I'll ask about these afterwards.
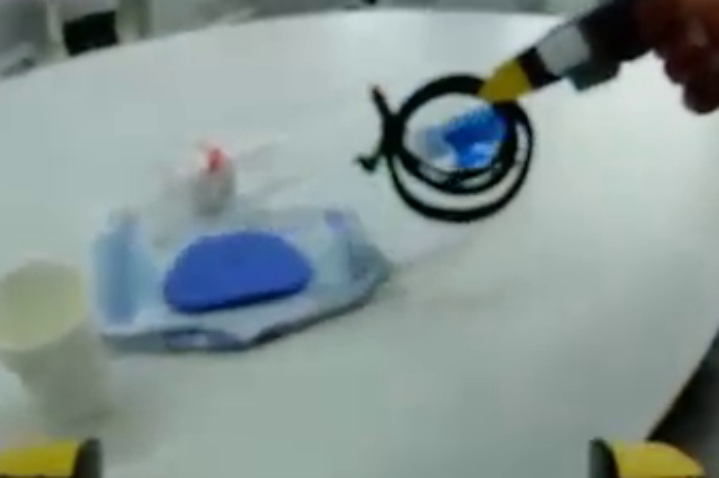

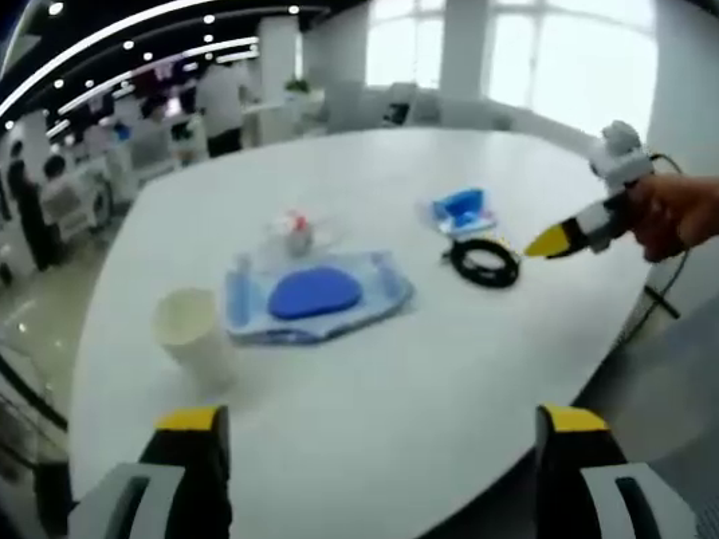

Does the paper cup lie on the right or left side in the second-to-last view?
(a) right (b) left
(b)

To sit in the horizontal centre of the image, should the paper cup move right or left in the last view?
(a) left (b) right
(b)

